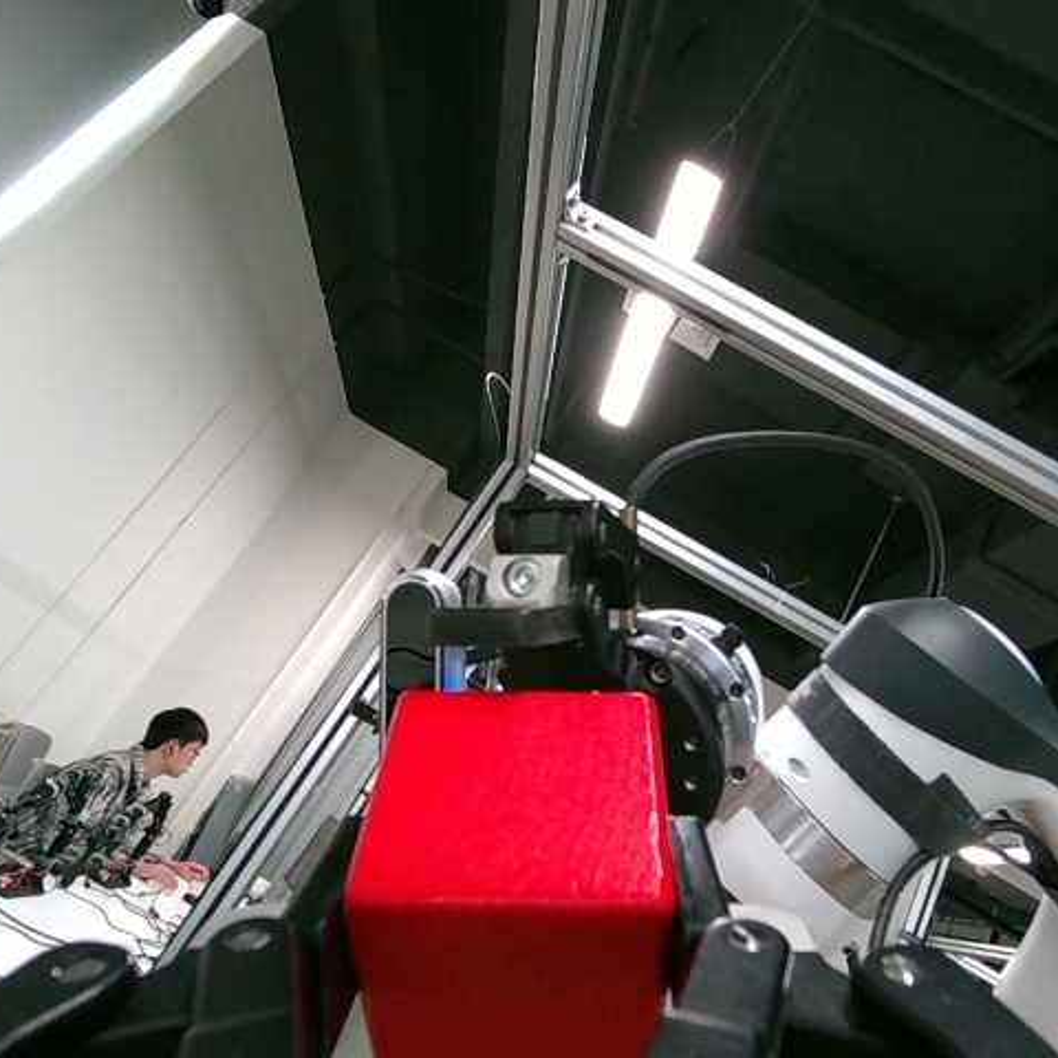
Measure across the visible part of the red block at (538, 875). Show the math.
Actual size ≈ 4.5 cm
Edges: (351, 875), (673, 875)
Size in the image = 673 - 351 = 322 px
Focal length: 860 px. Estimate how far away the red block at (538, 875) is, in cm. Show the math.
Distance = focal length · actual size / size in the image = 860 · 4.5 / 322 = 12.0 cm
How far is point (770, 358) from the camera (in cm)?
85.1
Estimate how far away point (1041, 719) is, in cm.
41.9
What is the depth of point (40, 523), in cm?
326.5
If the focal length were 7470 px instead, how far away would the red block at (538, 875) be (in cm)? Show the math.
Distance = focal length · actual size / size in the image = 7470 · 4.5 / 322 = 104.4 cm
